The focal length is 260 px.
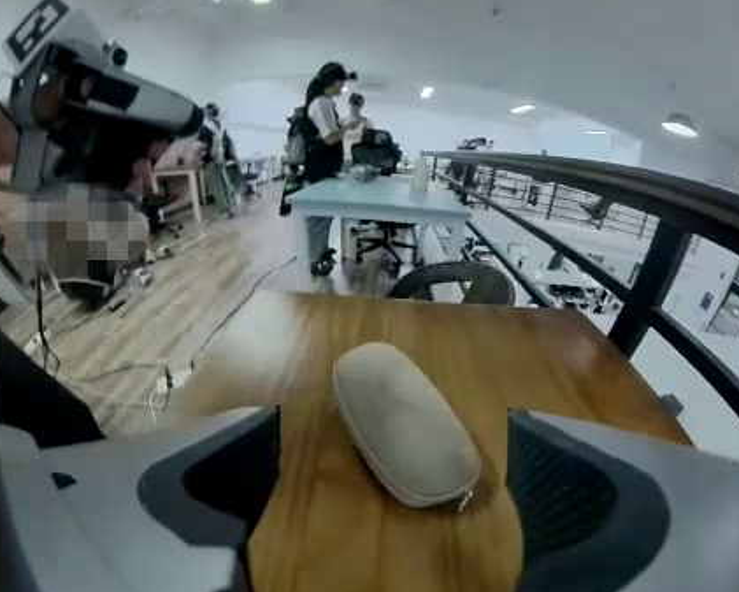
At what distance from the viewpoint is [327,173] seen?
5.764 feet

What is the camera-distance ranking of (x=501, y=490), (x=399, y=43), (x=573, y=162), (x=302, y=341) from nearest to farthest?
(x=501, y=490), (x=302, y=341), (x=573, y=162), (x=399, y=43)

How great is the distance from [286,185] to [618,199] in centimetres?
190.2

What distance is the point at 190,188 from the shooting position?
3.279m

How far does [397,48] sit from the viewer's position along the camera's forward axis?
115.52 inches

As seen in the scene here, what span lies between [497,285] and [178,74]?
4.748 metres

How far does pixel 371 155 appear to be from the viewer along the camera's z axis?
7.016 feet

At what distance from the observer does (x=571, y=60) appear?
245.6 cm

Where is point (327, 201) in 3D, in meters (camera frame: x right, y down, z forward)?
(-0.183, -0.400, 1.082)

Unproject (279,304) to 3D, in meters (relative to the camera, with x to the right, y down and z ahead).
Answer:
(-0.144, 0.015, 0.421)

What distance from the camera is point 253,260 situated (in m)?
2.276

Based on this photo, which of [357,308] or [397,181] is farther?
[397,181]

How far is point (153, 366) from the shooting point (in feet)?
3.744

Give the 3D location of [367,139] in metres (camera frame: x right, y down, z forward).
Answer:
(-0.033, -1.359, 2.096)

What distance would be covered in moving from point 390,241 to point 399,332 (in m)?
2.118

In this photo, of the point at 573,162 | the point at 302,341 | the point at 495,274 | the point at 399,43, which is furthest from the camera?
the point at 399,43

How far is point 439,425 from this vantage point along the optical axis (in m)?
0.211

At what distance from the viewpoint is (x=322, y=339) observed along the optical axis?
1.176 feet

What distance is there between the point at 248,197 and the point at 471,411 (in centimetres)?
498.5

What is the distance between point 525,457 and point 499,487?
18.3cm

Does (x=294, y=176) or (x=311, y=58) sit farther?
(x=311, y=58)

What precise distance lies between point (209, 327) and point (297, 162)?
4.040 feet

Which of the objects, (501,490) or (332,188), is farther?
(332,188)
